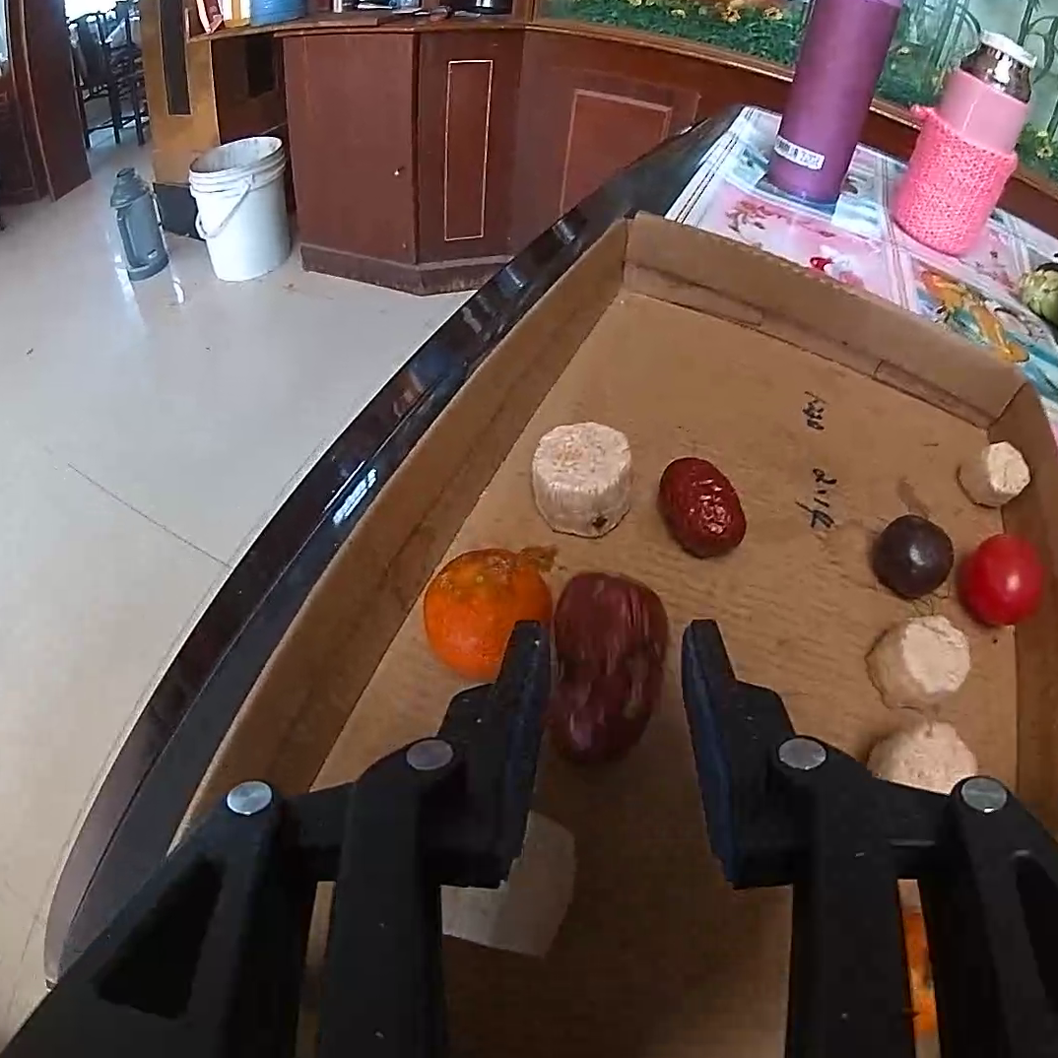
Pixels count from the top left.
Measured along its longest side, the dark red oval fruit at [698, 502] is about 3 cm.
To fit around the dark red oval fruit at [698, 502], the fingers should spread 2 cm.
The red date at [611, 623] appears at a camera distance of 14 cm.
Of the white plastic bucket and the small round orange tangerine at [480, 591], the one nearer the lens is the small round orange tangerine.
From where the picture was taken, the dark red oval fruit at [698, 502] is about 17 cm away.
